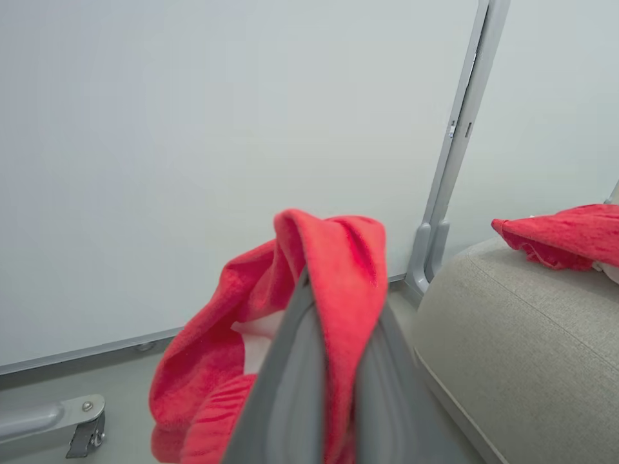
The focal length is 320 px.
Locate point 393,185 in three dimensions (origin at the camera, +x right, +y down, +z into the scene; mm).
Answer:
(193, -107, 701)

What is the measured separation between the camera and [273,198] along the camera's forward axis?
59.3 centimetres

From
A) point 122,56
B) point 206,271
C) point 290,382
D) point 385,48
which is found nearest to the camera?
point 290,382

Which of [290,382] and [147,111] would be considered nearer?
[290,382]

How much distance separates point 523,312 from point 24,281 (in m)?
0.730

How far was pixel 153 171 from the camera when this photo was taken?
488mm

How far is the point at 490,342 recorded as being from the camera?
43.5 centimetres

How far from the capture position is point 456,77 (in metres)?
0.629

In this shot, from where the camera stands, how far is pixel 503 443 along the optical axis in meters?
0.426

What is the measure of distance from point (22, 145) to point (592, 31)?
1.203 meters

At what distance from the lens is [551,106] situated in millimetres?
781

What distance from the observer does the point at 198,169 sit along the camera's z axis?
0.514 m

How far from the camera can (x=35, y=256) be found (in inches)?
18.87

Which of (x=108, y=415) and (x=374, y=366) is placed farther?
(x=108, y=415)

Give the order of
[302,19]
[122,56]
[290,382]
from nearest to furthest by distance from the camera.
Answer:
[290,382], [122,56], [302,19]

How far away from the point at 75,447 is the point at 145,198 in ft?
1.259

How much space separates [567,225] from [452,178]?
1.272 feet

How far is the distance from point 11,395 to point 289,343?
0.783 meters

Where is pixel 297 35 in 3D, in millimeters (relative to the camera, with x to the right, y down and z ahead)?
(-18, -301, 469)

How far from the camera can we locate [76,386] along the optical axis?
1.979 ft

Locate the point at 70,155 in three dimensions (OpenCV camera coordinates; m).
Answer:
(-0.324, -0.104, 0.435)

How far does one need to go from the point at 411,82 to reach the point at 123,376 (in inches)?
31.66

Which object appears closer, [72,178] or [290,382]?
[290,382]
